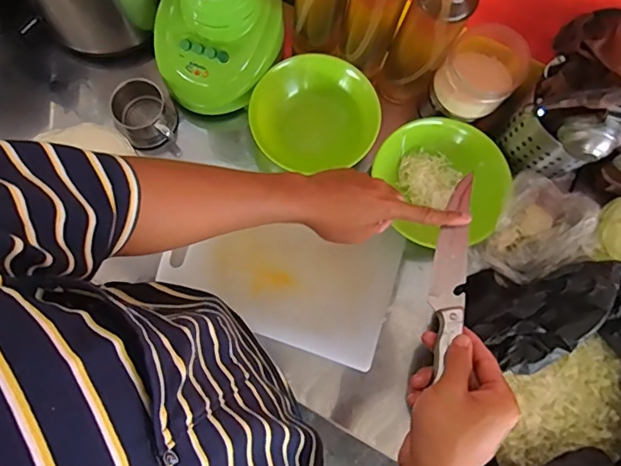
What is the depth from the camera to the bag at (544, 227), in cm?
62.3
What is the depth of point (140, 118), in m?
0.68
